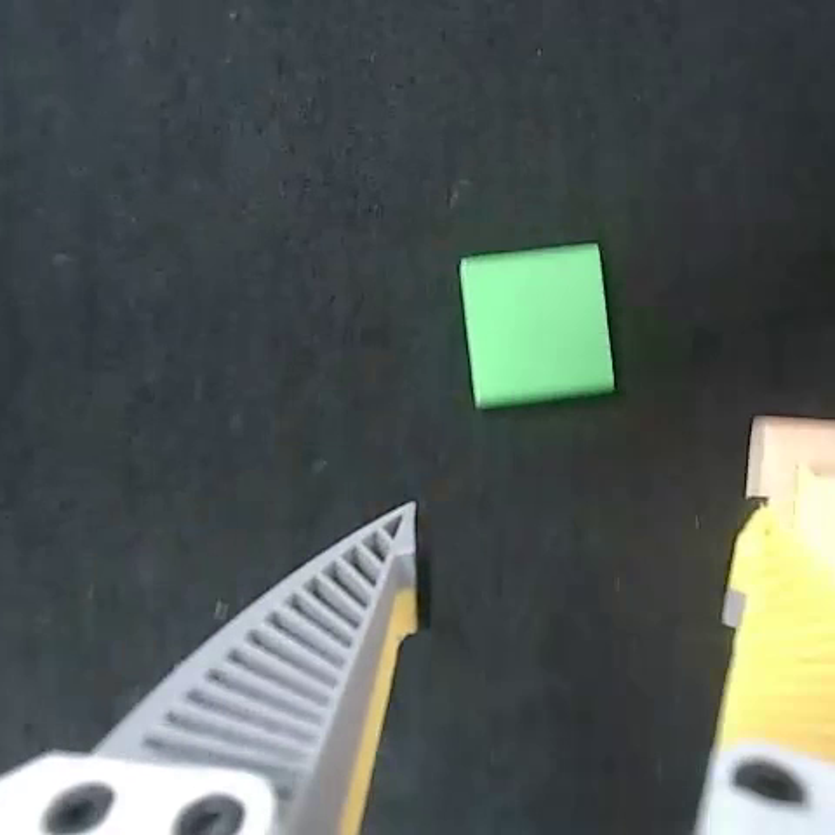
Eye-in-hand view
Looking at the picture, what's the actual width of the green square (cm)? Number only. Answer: 3.6
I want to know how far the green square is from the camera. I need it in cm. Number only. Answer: 19.4
